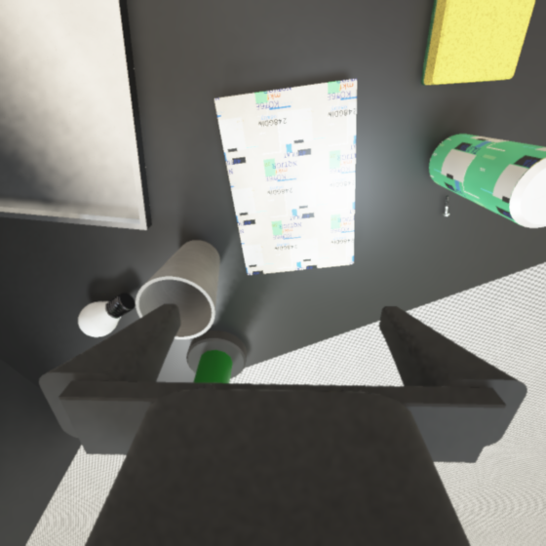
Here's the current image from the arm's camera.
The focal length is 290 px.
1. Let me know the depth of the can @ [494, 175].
224 mm
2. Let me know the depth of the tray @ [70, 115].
293 mm
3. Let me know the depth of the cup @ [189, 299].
348 mm
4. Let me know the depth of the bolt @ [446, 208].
340 mm
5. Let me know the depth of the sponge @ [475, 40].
245 mm
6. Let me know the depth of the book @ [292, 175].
303 mm
